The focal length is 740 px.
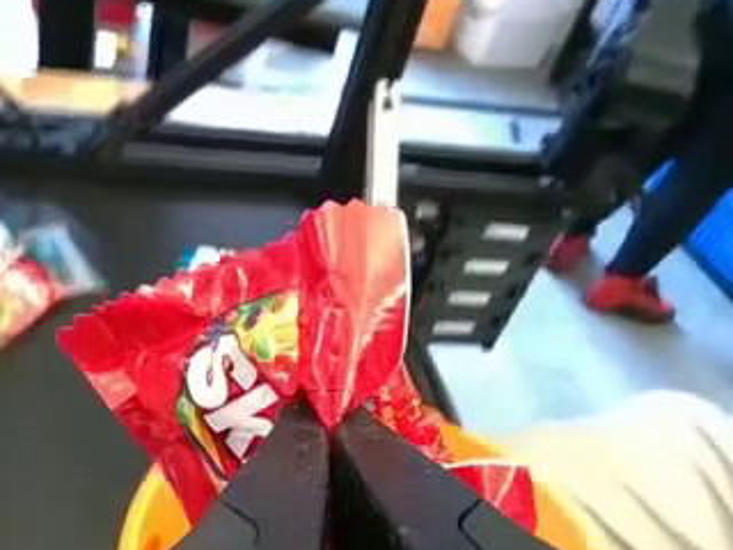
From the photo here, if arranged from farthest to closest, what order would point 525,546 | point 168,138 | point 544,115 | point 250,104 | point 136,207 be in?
point 544,115, point 250,104, point 168,138, point 136,207, point 525,546

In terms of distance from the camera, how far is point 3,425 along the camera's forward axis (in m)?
0.388

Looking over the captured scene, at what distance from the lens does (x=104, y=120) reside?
0.583 meters

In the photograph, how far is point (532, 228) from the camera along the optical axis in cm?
75.4

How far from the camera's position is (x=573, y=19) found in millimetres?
3314

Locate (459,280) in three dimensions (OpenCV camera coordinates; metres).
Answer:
(0.088, 0.007, 0.773)

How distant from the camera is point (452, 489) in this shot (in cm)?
7.7

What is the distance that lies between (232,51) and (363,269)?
1.603 ft

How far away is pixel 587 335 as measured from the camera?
2.035 metres

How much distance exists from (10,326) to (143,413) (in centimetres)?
35.9

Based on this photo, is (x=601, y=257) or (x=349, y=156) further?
(x=601, y=257)

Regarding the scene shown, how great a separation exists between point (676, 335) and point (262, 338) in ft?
7.229

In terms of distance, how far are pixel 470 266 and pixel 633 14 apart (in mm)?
256

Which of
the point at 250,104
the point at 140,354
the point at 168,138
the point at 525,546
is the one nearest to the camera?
the point at 525,546

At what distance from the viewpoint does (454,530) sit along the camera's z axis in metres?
0.068

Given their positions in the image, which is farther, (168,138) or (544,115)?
(544,115)

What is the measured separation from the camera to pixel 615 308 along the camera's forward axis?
2145 mm

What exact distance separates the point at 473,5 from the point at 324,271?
3320mm

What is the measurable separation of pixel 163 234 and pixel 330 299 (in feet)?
1.539

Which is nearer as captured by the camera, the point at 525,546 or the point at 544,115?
the point at 525,546

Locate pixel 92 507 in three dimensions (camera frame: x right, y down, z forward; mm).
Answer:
(-144, 123, 368)

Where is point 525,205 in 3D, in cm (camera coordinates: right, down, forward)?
(14.4, -6.4, 74.0)

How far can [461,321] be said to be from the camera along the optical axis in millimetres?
813
